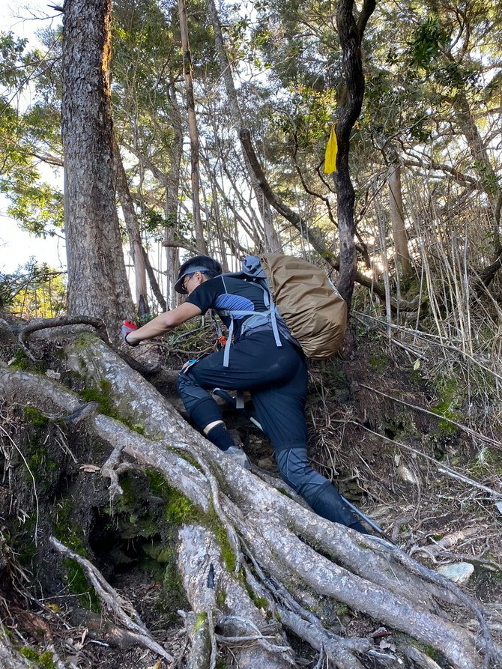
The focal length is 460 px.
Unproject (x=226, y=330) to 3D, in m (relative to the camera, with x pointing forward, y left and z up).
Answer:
(3.37, 0.18, 0.03)

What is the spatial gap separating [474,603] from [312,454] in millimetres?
1507

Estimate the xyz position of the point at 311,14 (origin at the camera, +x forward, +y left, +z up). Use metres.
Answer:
(7.47, -1.01, 5.35)

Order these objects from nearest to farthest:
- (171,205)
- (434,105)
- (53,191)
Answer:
(434,105)
(171,205)
(53,191)

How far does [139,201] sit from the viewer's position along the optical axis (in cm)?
813

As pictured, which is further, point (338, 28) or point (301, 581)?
point (338, 28)

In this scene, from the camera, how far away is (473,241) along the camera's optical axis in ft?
15.6

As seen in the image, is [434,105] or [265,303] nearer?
[265,303]

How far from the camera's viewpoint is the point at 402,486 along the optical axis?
3.35 m

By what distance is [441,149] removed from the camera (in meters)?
5.71

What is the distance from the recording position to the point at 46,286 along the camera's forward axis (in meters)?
7.08

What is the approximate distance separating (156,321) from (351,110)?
2191 mm

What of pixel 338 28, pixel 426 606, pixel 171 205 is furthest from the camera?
pixel 171 205

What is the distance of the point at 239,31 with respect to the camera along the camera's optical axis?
618 cm

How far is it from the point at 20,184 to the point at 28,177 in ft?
0.90

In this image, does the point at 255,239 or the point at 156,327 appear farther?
the point at 255,239

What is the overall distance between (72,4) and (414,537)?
4733 mm

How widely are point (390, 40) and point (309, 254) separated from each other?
4536mm

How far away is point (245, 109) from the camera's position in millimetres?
7505

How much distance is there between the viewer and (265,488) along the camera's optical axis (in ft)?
7.93

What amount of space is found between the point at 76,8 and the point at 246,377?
3339 millimetres

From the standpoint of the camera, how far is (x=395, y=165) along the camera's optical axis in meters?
4.49

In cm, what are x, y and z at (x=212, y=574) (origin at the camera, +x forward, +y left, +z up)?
(197, 16, -102)
